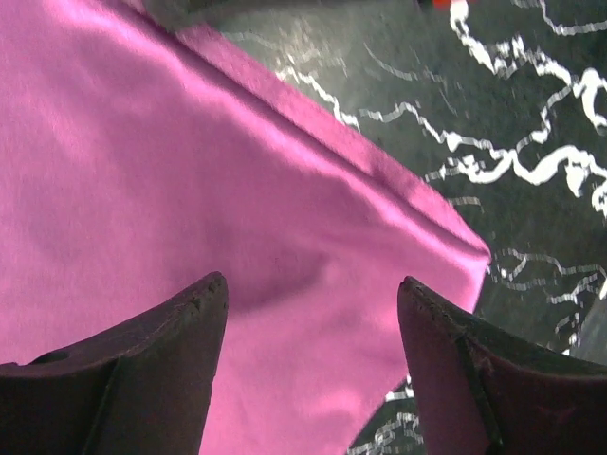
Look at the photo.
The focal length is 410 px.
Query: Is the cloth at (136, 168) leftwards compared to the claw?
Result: yes
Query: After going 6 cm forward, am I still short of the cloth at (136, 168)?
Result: no
